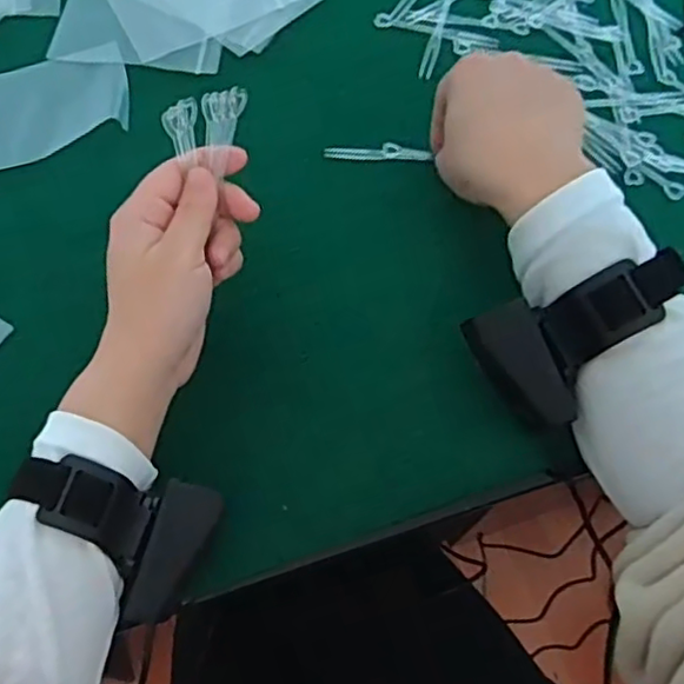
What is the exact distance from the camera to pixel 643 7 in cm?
56.7

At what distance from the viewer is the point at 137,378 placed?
345 millimetres

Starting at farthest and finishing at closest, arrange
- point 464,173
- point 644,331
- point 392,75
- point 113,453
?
point 392,75, point 464,173, point 644,331, point 113,453

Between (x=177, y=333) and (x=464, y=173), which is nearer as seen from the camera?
(x=177, y=333)

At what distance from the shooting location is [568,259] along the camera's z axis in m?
0.386

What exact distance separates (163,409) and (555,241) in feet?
0.702

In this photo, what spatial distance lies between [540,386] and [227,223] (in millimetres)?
184

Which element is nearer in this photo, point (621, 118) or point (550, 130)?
point (550, 130)

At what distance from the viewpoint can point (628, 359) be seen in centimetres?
37.7

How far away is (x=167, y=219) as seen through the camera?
0.369m

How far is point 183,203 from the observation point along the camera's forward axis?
14.66 inches

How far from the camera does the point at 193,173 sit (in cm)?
37.9

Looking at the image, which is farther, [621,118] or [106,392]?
[621,118]

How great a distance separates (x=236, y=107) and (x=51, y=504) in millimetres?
215

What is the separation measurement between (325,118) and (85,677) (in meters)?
0.372

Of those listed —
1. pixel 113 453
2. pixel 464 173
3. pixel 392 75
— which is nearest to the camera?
pixel 113 453

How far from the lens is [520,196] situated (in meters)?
0.399

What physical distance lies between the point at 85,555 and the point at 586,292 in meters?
0.276

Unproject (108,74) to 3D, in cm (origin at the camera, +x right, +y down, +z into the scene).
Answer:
(-16.2, -18.0, 50.6)

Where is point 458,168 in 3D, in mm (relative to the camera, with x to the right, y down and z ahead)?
(60, -91, 421)

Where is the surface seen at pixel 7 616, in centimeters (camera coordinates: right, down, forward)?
(-14.4, 11.8, 28.3)

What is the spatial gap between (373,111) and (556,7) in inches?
6.29

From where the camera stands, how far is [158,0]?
0.539m
